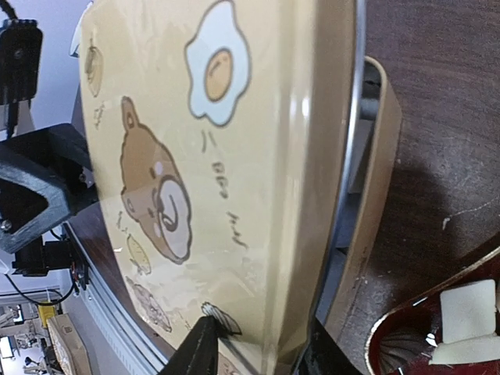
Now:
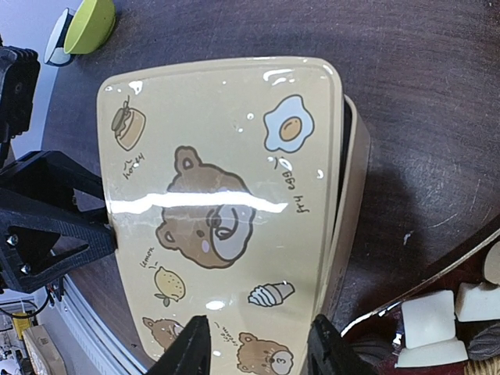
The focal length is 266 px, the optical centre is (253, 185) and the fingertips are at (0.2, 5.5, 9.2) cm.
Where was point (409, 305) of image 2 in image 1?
[447, 295]
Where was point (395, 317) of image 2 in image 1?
[431, 309]
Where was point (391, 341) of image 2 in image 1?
[426, 335]
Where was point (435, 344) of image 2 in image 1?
[474, 340]
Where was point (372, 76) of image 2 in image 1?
[405, 52]
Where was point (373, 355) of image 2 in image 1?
[408, 349]
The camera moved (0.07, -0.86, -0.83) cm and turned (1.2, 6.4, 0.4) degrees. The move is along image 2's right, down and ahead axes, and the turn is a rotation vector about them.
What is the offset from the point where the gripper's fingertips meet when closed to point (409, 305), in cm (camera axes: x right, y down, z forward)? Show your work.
Same point in image 1: (447, 295)
Lens distortion: large, but it mostly cancels out here
With the camera's turn undone = (447, 295) rotated by (-1.2, -6.4, -0.4) degrees = (407, 292)
Disparity in y = 292 - 305 = -13 px
Pixels from centre = 292 - 185 = 107 px
Depth = (focal length * move down - pixels from centre * move ahead) / disparity = (266 * (-0.86) - 107 * (-0.83)) / (-13) = (-228.76 - (-88.81)) / (-13) = -139.95 / (-13) = 10.8 cm
Right of the camera ≈ 7.8 cm
Down from the camera ≈ 6.0 cm
From the fingertips = (right, down, depth) - fingertips = (7.8, 6.0, 10.8) - (0.2, 5.5, 9.2) = (7.6, 0.5, 1.6) cm
Would closing now pinch that exact spot? no
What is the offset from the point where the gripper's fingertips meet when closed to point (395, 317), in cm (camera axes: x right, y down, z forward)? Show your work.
Same point in image 1: (431, 309)
Lens distortion: large, but it mostly cancels out here
With the camera's turn undone = (431, 309) rotated by (-1.2, -6.4, -0.4) degrees = (393, 306)
Disparity in y = 306 - 317 = -11 px
Pixels from centre = 306 - 185 = 121 px
Depth = (focal length * move down - pixels from centre * move ahead) / disparity = (266 * (-0.86) - 121 * (-0.83)) / (-11) = (-228.76 - (-100.43)) / (-11) = -128.33 / (-11) = 11.7 cm
Right of the camera ≈ 7.7 cm
Down from the camera ≈ 7.1 cm
From the fingertips = (right, down, depth) - fingertips = (7.7, 7.1, 11.7) - (0.2, 5.5, 9.2) = (7.5, 1.6, 2.5) cm
Would closing now pinch that exact spot? no
